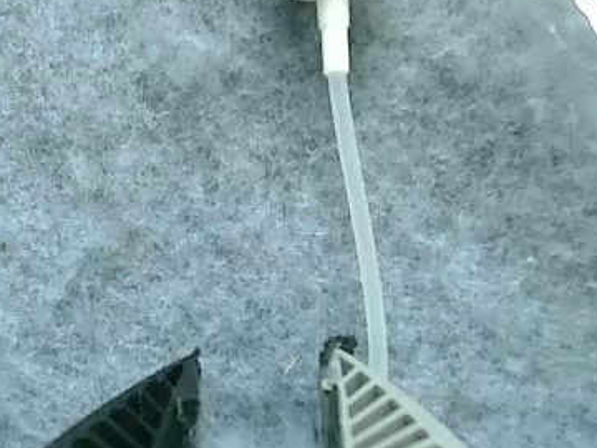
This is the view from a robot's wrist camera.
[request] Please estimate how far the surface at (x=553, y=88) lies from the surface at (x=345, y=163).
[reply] 37 mm.
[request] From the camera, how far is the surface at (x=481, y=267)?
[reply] 131 mm.
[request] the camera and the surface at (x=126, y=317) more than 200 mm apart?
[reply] No.
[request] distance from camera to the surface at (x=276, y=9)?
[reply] 137 mm.
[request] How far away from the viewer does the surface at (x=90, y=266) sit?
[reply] 132 mm.
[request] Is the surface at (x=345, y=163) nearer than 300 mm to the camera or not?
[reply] Yes.
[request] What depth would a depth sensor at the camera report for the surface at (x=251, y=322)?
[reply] 130 mm.
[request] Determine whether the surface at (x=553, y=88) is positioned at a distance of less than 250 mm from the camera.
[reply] Yes.
